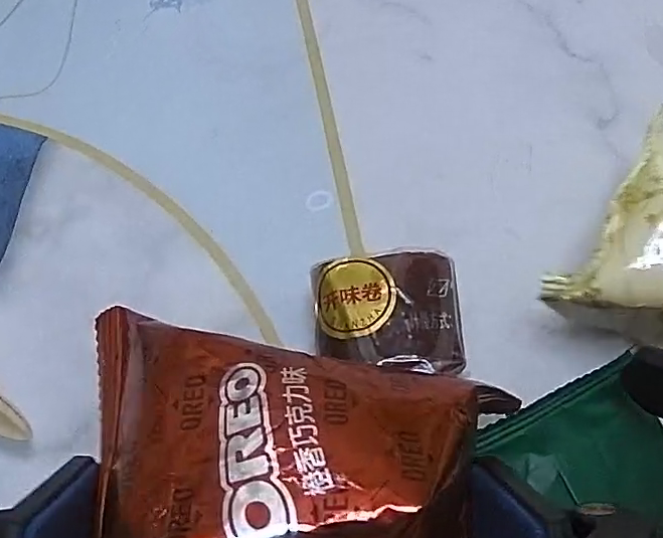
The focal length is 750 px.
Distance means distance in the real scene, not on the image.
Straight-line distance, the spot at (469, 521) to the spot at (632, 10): 20.7 cm.
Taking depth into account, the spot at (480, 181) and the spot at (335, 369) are 9.9 cm apart.
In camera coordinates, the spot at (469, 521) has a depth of 12.9 cm.
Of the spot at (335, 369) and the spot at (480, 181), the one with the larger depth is the spot at (480, 181).
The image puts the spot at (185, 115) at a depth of 21.2 cm.
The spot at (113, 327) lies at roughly 15.9 cm from the camera.
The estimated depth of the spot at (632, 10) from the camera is 25.3 cm.
